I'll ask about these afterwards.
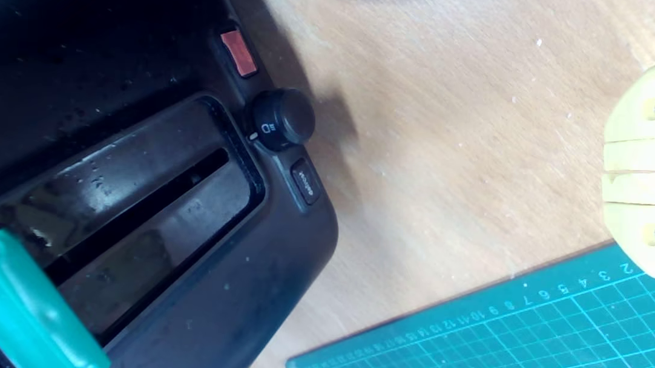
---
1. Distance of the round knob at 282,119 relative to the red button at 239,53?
1.9 inches
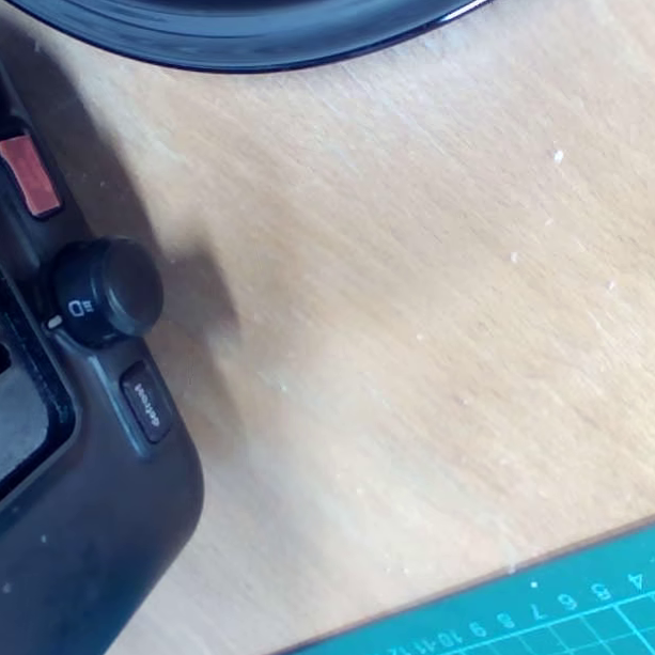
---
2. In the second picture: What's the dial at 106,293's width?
1.4 inches
